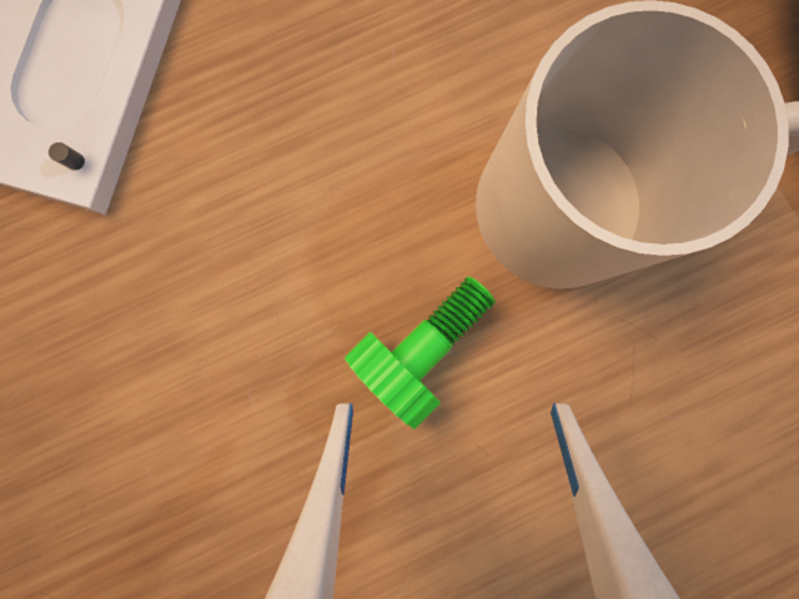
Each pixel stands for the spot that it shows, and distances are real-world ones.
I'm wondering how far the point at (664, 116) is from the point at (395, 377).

14 cm

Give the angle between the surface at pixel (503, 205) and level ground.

90 deg

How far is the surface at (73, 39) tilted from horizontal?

0 deg

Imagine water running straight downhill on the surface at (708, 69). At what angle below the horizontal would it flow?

90 deg

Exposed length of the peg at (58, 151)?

1 cm

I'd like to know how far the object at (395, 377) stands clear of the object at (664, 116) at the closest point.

2 cm

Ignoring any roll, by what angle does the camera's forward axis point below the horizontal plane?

85 deg

